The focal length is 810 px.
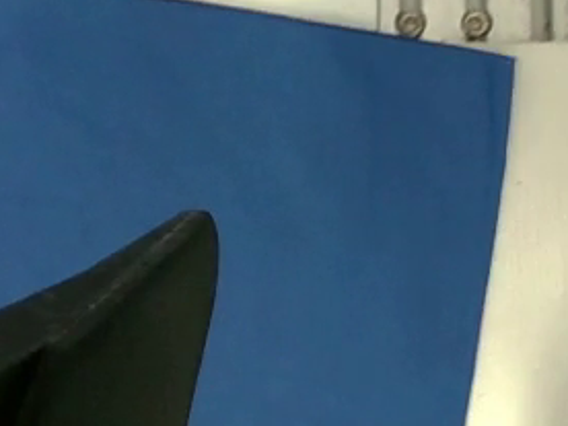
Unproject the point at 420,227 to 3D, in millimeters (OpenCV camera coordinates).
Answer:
(58, 6, 340)

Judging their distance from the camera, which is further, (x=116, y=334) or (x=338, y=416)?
(x=338, y=416)

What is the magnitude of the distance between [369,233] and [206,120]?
8.4 cm

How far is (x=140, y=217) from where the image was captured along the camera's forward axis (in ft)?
1.157

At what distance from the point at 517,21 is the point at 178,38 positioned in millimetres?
149

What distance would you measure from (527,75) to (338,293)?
0.402 ft

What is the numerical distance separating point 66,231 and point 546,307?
0.203 m

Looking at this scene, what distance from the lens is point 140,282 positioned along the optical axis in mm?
116

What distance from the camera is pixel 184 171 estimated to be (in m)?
0.350

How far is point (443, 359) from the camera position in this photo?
341 mm

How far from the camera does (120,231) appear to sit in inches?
13.93

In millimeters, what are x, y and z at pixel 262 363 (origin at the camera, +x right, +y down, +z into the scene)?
(-8, 61, 350)

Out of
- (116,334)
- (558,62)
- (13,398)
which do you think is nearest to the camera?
(13,398)

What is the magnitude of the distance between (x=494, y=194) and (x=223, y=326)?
4.96 inches

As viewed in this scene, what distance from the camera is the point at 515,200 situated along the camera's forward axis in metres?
0.339

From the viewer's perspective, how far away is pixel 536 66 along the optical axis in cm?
33.2

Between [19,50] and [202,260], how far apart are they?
0.242 metres

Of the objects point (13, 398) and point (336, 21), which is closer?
point (13, 398)

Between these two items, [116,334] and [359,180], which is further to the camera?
[359,180]

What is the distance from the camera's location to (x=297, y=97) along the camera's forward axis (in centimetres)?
34.4

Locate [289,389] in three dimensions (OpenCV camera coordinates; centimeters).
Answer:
(0.3, 7.3, 35.0)

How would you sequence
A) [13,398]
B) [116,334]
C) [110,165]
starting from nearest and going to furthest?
[13,398] < [116,334] < [110,165]

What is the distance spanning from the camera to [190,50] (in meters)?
0.348
